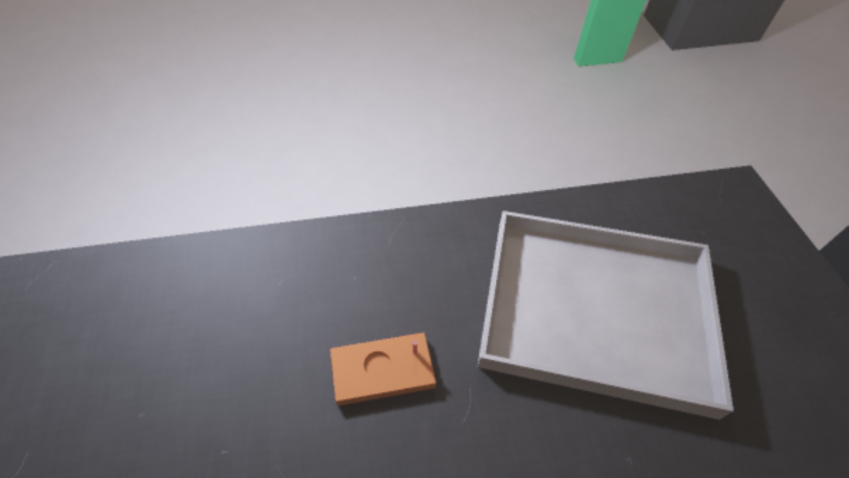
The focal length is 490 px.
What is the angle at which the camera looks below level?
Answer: 53 deg
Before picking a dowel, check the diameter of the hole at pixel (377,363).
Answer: 0.9 inches
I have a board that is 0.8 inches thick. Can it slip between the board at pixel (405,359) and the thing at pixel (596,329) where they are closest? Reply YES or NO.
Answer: YES
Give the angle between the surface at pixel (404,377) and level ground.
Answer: 0 deg
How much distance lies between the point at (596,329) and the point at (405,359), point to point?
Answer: 6.9 inches
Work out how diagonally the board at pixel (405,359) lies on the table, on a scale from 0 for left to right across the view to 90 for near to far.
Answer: 12 deg
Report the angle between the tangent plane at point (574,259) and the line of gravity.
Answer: 90 deg
